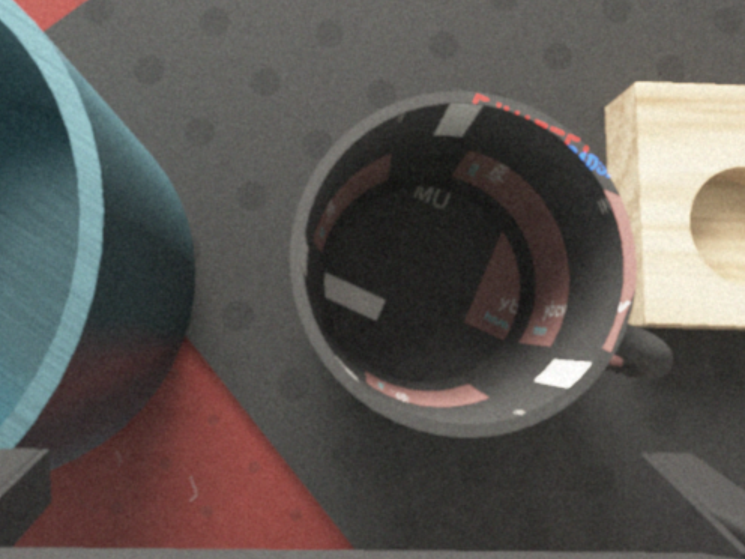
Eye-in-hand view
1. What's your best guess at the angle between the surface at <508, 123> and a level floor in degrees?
90°.
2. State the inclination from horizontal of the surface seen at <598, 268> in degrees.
89°.
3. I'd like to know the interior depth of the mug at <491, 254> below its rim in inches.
3 in.
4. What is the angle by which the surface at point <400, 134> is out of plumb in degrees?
1°.
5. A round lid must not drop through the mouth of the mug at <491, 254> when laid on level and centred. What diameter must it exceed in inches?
3 in.
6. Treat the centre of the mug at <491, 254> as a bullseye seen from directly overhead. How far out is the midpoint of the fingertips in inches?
2 in.
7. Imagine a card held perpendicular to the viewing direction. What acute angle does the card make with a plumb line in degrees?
83°.
